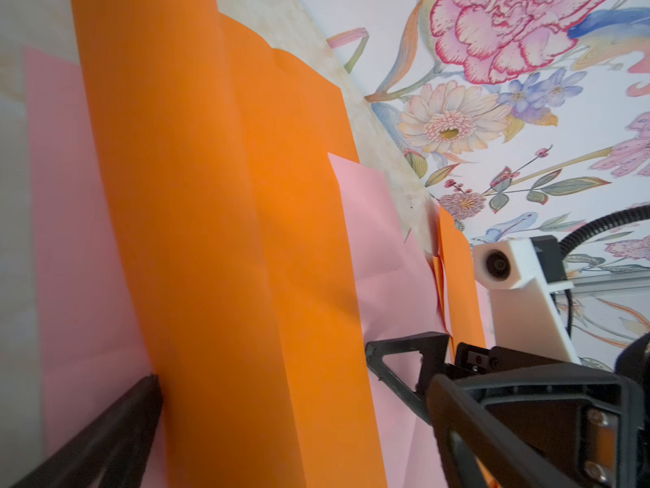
What's the spatial distance between the spot at (546, 108) and the spot at (294, 273), in inches? Round it.
15
Quick one: depth of the spot at (85, 291), in inches? Round it.
3
Is the spot at (294, 273) nearer than 2.5 inches to the camera or not? (Y/N)
N
which one closer to camera, the spot at (586, 88) or the spot at (616, 151)?
spot at (586, 88)
The spot at (27, 18) to the spot at (311, 140), how far, in inches? Round it.
6
